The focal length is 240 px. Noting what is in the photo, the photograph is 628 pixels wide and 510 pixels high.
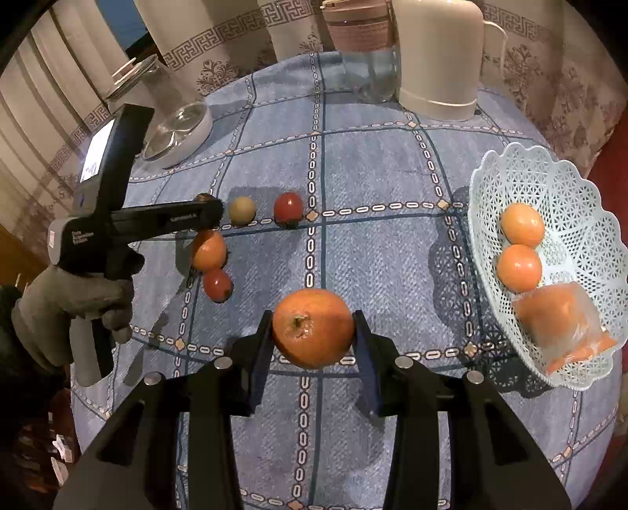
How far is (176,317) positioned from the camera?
21.6cm

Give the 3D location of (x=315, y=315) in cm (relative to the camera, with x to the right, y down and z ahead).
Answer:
(0.2, 2.5, 10.3)

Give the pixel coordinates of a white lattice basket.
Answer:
(550, 184)

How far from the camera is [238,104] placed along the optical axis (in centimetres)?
37.4

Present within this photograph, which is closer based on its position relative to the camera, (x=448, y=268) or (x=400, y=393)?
(x=400, y=393)

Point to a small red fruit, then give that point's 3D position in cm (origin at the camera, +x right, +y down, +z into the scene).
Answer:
(217, 285), at (-8.2, 2.5, 19.8)

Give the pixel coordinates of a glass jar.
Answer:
(365, 59)

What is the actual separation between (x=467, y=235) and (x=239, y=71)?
54.7 cm

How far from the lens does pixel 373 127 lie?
0.263 m

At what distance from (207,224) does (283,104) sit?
27.2 cm

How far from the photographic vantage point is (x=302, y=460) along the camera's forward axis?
0.440ft

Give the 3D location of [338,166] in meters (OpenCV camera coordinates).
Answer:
(0.029, -0.097, 0.245)

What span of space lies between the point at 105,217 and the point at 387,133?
290 millimetres

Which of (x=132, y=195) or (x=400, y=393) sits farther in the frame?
(x=132, y=195)

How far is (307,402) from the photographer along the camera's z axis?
0.514ft

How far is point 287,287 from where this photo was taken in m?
0.202

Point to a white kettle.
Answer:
[440,59]

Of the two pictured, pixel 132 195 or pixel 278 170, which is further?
pixel 132 195

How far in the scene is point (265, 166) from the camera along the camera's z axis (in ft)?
0.891

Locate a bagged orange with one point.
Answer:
(557,320)

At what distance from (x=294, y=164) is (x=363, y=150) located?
8.0cm

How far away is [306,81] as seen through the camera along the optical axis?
345 millimetres
